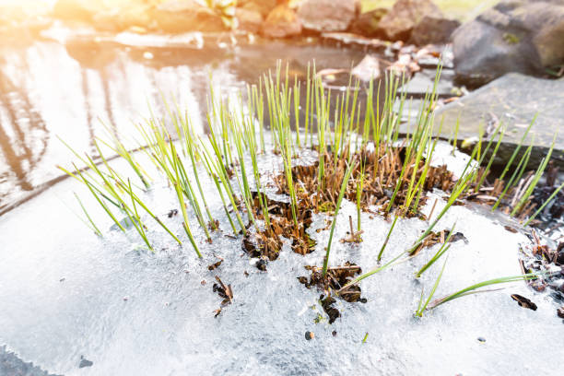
[request] Is the clump of grass at (308,189) nearer the camera than the green reed shoot at (336,213), or is it the reverse?
[reply] the green reed shoot
[request] Please report the distance between the lens and pixel (133,292). Roughly is fine.
[reply] Depth: 16 inches.
[request] Compute the depth of pixel (546,219) in camera coordinates. Roughly is fine.
[reply] Roughly 20 inches.
[request] depth of pixel (124,280)
Roughly is fine.
[reply] 16 inches.
[request] distance camera pixel (504,252)
Roughly is fine.
[reply] 17 inches.
[request] Can you measure the clump of grass at (308,189) to the green reed shoot at (336,213)? Roughly is fine.
[reply] Somewhere around 7 inches.
[request] how far pixel (546,219) from pixel (124,280)
Roughly is fine.
[reply] ~21 inches
